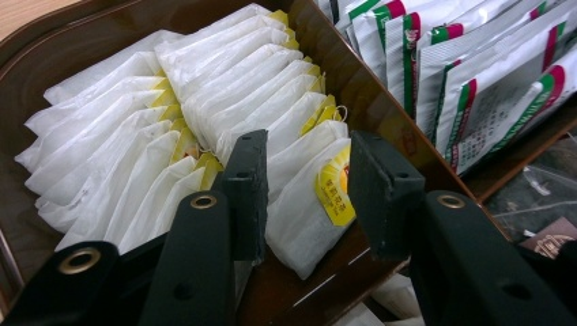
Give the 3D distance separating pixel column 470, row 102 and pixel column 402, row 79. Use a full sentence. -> The distance separating pixel column 470, row 102 and pixel column 402, row 79 is roughly 0.028 meters.
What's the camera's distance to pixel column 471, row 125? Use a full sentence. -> In camera coordinates, pixel column 471, row 125 has a depth of 0.128 meters.
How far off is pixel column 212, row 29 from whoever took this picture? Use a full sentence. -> Pixel column 212, row 29 appears at a camera distance of 0.123 meters.
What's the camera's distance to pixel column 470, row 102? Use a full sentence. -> From the lens, pixel column 470, row 102 is about 0.115 meters away.
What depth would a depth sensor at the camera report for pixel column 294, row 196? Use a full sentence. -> The depth of pixel column 294, row 196 is 0.114 meters.
